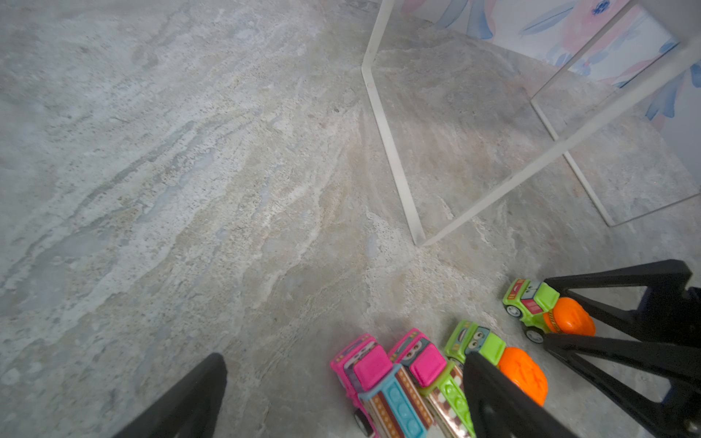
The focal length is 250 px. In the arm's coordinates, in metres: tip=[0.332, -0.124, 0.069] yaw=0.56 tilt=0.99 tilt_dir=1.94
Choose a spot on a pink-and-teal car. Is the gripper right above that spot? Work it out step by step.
Pink-and-teal car: pixel (375, 382)
Going straight down, the gripper lands at: (314, 366)
Error right in the image ≈ 0.025 m
Error up in the image ≈ -0.007 m
Image right, in the arm's axes = (cos(yaw), sin(yaw)) = (cos(0.56), sin(0.56)) = (0.847, 0.531)
Image up, in the arm's axes = (-sin(yaw), cos(yaw)) = (-0.531, 0.847)
Move = error right × image right + error up × image up = 0.025 × (0.847, 0.531) + (-0.007) × (-0.531, 0.847) = (0.025, 0.007) m
Goal = tip + move = (0.332, -0.124) + (0.025, 0.007) = (0.357, -0.117) m
Distance to move = √(0.025² + 0.007²) = 0.026 m
Lined up (within 0.02 m)? 0.026 ≥ 0.02, so no
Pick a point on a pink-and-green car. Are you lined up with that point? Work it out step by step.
Pink-and-green car: pixel (428, 368)
Going straight down, the gripper lands at: (314, 366)
Error right in the image ≈ 0.057 m
Error up in the image ≈ -0.001 m
Image right, in the arm's axes = (cos(yaw), sin(yaw)) = (cos(0.56), sin(0.56)) = (0.847, 0.531)
Image up, in the arm's axes = (-sin(yaw), cos(yaw)) = (-0.531, 0.847)
Move = error right × image right + error up × image up = 0.057 × (0.847, 0.531) + (-0.001) × (-0.531, 0.847) = (0.049, 0.029) m
Goal = tip + move = (0.332, -0.124) + (0.049, 0.029) = (0.381, -0.095) m
Distance to move = √(0.049² + 0.029²) = 0.057 m
Lined up (within 0.02 m)? 0.057 ≥ 0.02, so no
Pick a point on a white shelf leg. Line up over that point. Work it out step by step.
White shelf leg: pixel (391, 152)
Going straight down, the gripper lands at: (314, 366)
Error right in the image ≈ 0.065 m
Error up in the image ≈ 0.171 m
Image right, in the arm's axes = (cos(yaw), sin(yaw)) = (cos(0.56), sin(0.56)) = (0.847, 0.531)
Image up, in the arm's axes = (-sin(yaw), cos(yaw)) = (-0.531, 0.847)
Move = error right × image right + error up × image up = 0.065 × (0.847, 0.531) + 0.171 × (-0.531, 0.847) = (-0.036, 0.179) m
Goal = tip + move = (0.332, -0.124) + (-0.036, 0.179) = (0.296, 0.055) m
Distance to move = √((-0.036)² + 0.179²) = 0.183 m
Lined up before moving (within 0.02 m)? 0.183 ≥ 0.02, so no
